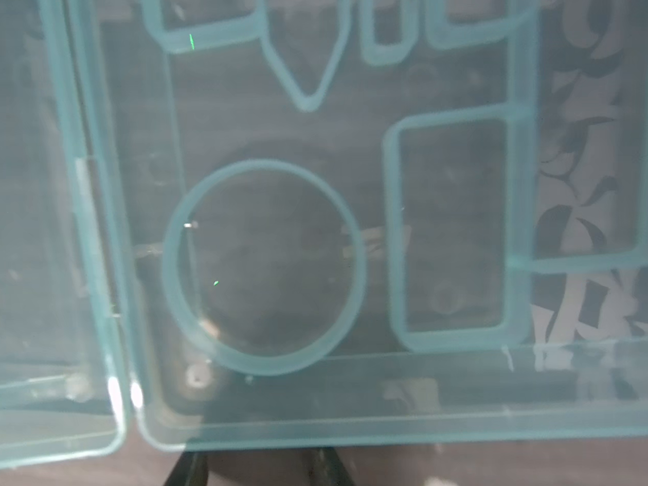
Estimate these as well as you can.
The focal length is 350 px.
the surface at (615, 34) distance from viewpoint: 8 centimetres
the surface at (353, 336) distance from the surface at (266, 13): 7 centimetres
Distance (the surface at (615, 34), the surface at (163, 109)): 10 centimetres
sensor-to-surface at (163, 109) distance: 8 centimetres
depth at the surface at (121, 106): 8 centimetres
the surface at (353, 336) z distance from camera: 9 centimetres
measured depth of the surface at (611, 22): 8 centimetres
